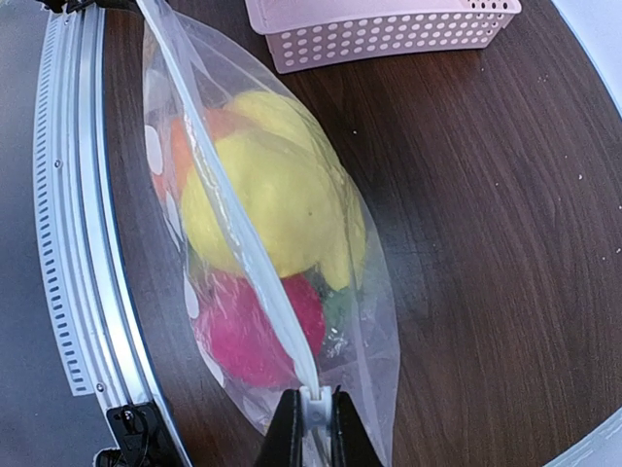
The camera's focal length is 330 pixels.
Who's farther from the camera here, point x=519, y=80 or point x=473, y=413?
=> Point x=519, y=80 is farther.
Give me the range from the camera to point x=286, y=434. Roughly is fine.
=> About 70 mm.
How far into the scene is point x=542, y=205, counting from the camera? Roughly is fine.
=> It's 310 mm away.
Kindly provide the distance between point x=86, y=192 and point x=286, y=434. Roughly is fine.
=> Estimated: 373 mm.
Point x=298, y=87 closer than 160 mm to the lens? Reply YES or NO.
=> NO.
